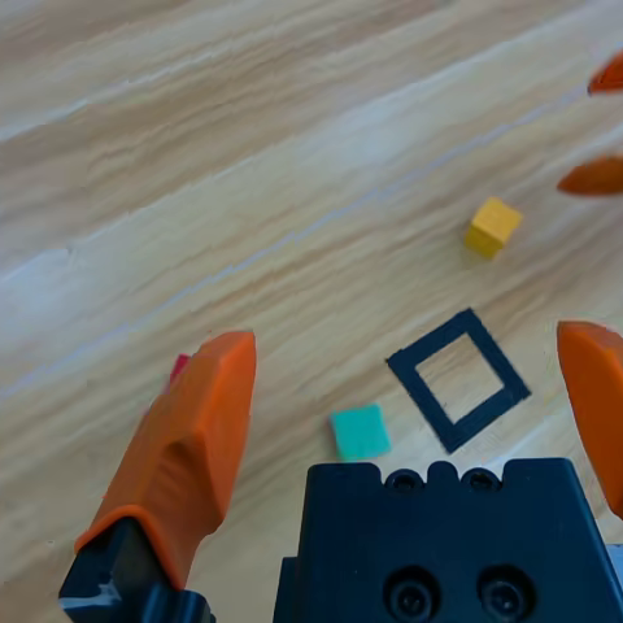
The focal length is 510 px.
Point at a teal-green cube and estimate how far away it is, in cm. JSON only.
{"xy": [361, 435], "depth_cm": 41.6}
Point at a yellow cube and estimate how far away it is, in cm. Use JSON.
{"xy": [497, 219], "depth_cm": 49.4}
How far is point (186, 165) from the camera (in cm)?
52.2
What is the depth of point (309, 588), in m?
0.064
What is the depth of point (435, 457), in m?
0.455
